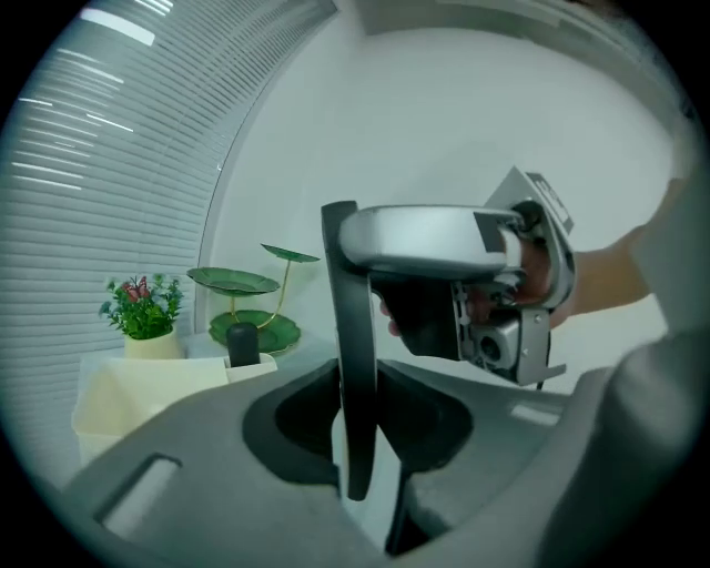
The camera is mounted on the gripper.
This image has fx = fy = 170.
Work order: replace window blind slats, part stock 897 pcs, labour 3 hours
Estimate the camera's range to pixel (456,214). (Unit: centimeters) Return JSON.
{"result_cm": 6.3}

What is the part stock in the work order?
897 pcs

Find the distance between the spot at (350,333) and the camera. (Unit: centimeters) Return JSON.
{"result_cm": 9.0}

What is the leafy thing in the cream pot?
A small flowering plant

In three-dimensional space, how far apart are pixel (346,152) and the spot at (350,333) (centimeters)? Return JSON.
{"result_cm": 65.9}

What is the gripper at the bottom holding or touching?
It seems to be gripping or touching a long, slim, dark upright object.

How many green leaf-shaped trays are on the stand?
There are three green trays.

